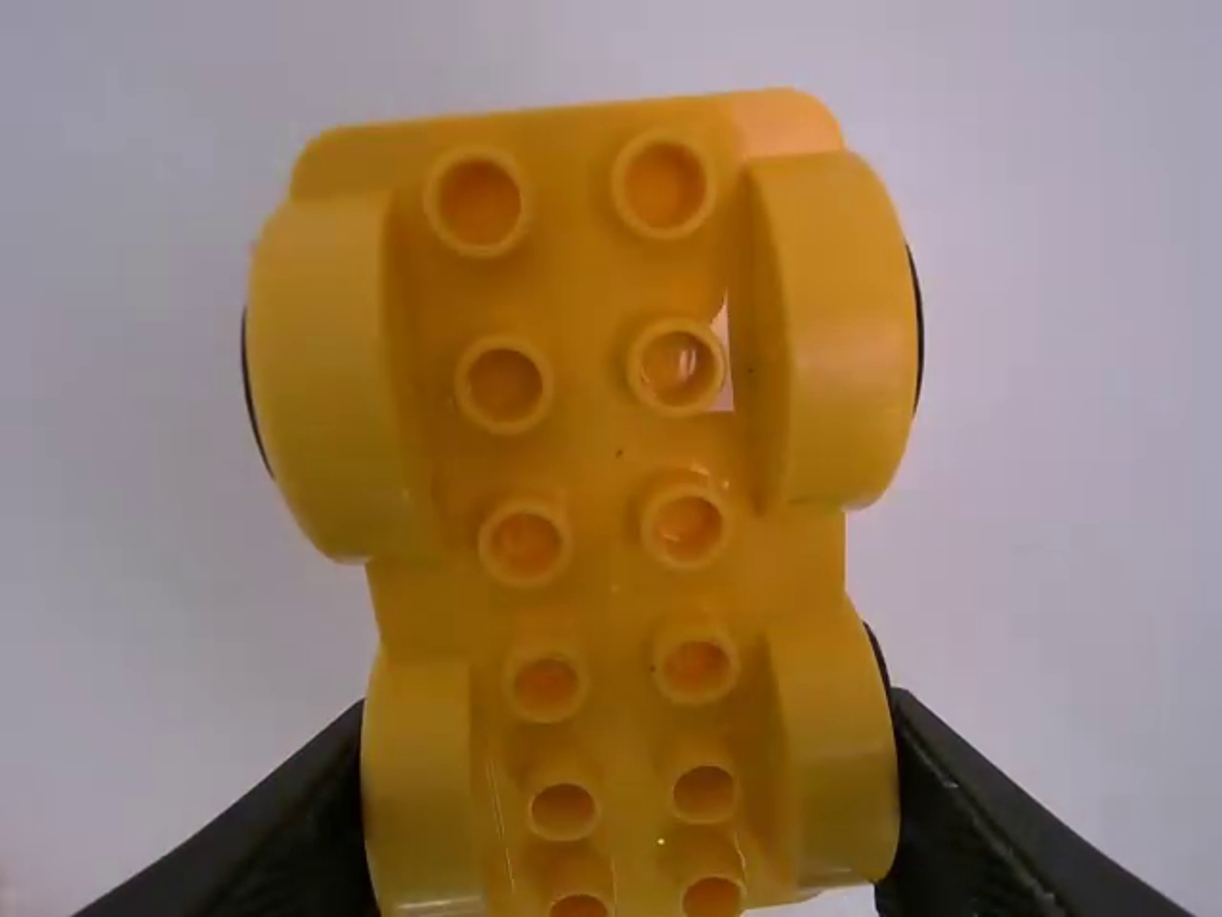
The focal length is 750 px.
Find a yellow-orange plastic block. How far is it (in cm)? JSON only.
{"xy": [625, 711], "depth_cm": 8.2}
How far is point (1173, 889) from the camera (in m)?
0.265
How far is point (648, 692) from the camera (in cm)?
8.1
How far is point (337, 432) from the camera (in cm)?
6.3
